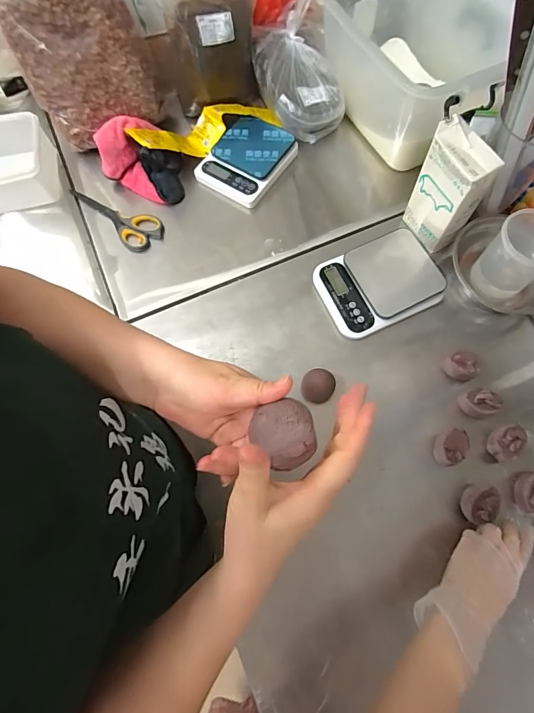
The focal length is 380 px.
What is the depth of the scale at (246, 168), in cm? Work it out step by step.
Edges: (276, 124), (220, 195)
Real span ≈ 17.7 cm
Apparent span = √((276 - 220)² + (195 - 124)²) = 90 px
Depth = focal length · real span / apparent span = 380 · 17.7 / 90 = 74.7 cm
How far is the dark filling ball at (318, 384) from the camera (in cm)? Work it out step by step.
Edges: (318, 368), (318, 404)
Real span ≈ 5.7 cm
Apparent span = 404 - 368 = 36 px
Depth = focal length · real span / apparent span = 380 · 5.7 / 36 = 60.2 cm
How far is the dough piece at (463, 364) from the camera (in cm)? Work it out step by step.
Edges: (442, 367), (479, 367)
Real span ≈ 6.0 cm
Apparent span = 479 - 442 = 37 px
Depth = focal length · real span / apparent span = 380 · 6.0 / 37 = 61.6 cm
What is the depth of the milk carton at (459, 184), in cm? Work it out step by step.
Edges: (477, 134), (416, 237)
Real span ≈ 19.4 cm
Apparent span = √((477 - 416)² + (237 - 134)²) = 120 px
Depth = focal length · real span / apparent span = 380 · 19.4 / 120 = 61.4 cm
